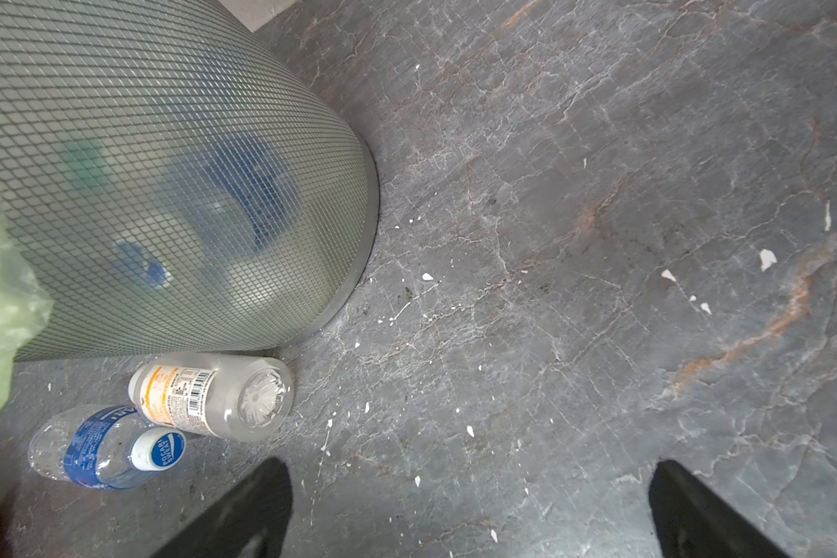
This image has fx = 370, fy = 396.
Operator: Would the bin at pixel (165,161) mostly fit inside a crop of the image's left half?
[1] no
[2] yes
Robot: [2]
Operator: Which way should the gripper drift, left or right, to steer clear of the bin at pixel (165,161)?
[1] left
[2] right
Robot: [2]
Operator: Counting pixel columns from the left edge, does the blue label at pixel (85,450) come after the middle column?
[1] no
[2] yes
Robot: [1]
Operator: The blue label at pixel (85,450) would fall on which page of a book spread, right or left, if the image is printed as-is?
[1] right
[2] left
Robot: [2]
